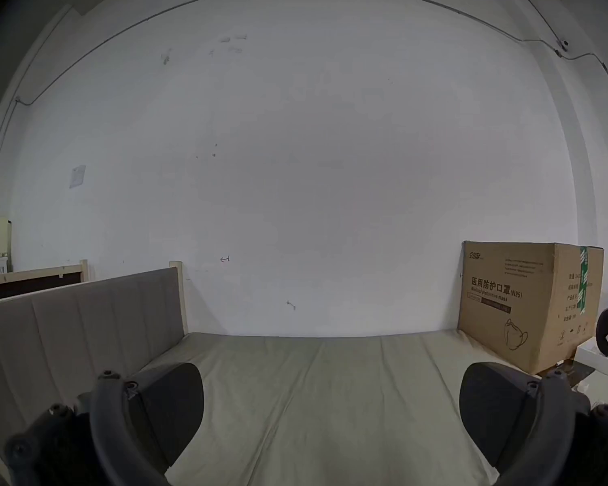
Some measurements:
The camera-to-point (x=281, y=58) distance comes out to 111.1 centimetres.
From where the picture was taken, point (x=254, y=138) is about 111.6 centimetres away.
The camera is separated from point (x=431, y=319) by 106.2 centimetres.
